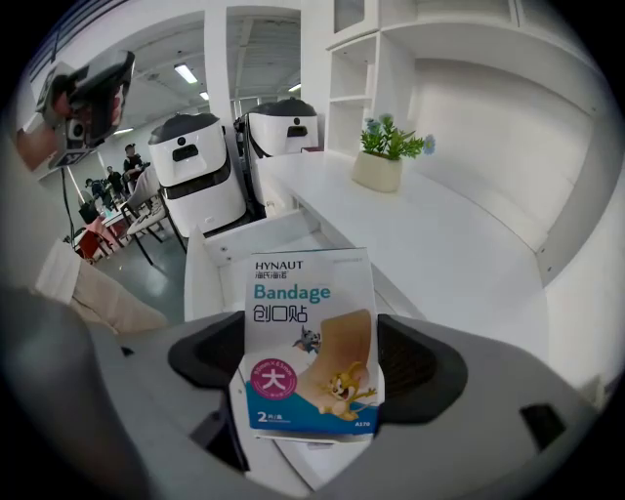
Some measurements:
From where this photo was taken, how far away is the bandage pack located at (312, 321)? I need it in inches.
I'd estimate 3 inches.
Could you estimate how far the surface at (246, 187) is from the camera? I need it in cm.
It's roughly 152 centimetres from the lens.
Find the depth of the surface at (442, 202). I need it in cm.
The surface at (442, 202) sits about 32 centimetres away.
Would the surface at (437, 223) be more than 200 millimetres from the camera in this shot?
yes
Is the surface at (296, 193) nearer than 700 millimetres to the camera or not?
yes
